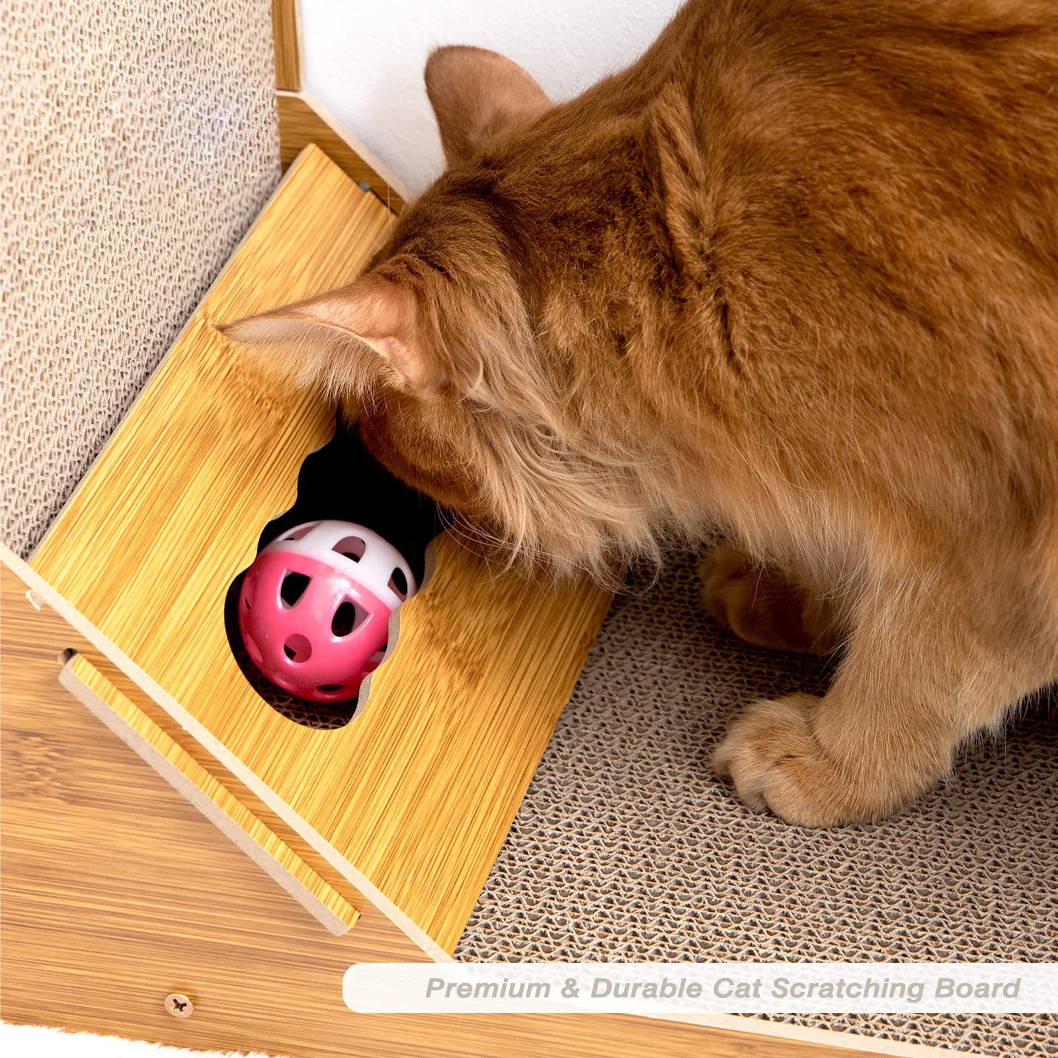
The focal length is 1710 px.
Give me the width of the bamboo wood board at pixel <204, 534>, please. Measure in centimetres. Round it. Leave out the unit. 8
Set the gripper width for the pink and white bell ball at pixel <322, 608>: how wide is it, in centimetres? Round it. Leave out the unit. 4
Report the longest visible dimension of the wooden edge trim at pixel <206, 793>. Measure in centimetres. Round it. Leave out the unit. 8
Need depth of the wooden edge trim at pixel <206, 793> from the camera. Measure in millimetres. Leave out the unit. 345
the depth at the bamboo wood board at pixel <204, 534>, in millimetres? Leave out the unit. 370
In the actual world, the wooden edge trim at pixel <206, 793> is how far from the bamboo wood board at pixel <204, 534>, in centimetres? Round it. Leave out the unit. 6
